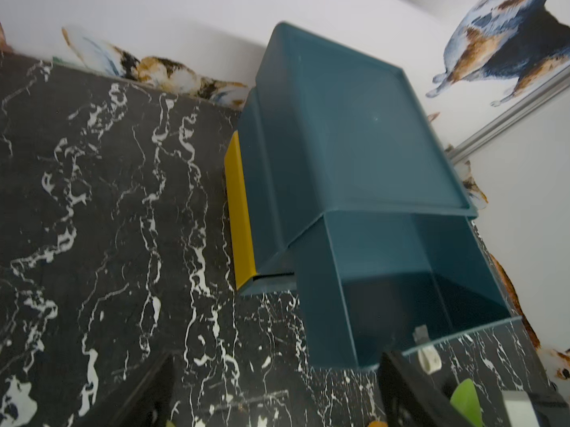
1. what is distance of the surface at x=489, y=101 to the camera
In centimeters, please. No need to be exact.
66 centimeters.
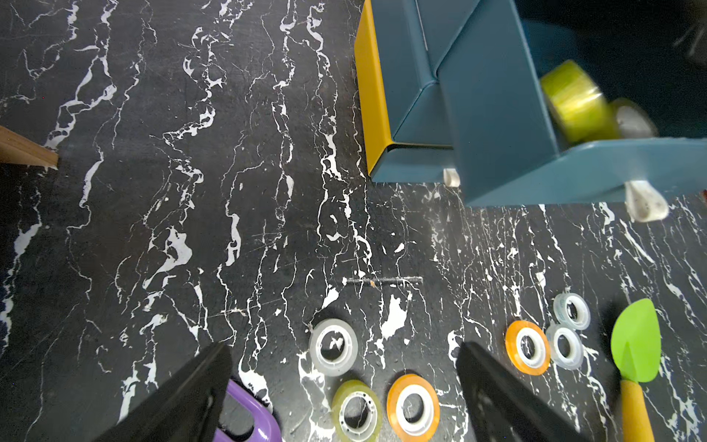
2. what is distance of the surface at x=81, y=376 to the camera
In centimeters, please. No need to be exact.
20 centimeters.
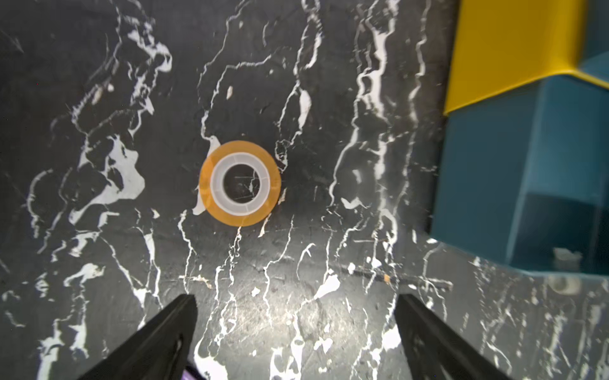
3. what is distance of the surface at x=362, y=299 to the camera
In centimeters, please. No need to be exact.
17 centimeters.
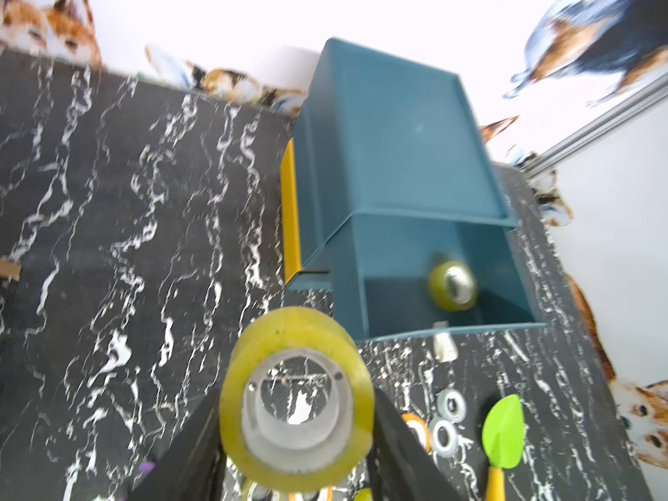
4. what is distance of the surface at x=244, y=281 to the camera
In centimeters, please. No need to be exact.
39 centimeters.
